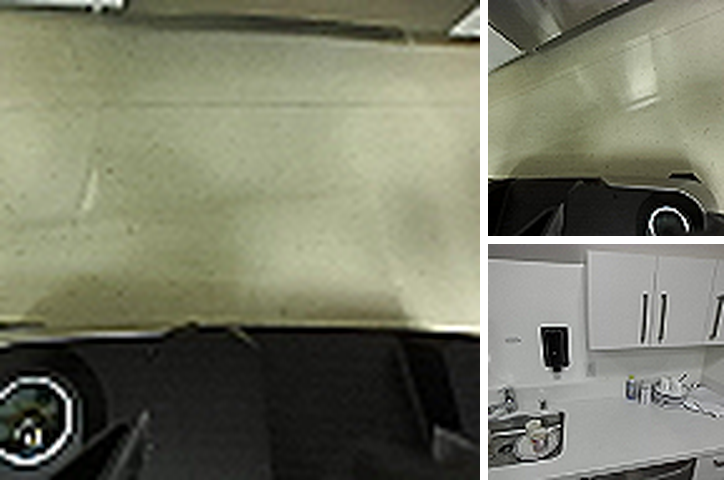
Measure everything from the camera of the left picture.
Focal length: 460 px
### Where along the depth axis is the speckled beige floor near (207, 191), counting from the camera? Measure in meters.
~0.750 meters

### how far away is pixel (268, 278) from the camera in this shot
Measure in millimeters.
~749 millimeters

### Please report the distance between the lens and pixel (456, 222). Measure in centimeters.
~93.7 centimeters

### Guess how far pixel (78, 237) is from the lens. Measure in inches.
~25.8 inches

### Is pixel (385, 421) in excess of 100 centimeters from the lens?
no

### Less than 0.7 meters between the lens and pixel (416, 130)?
no

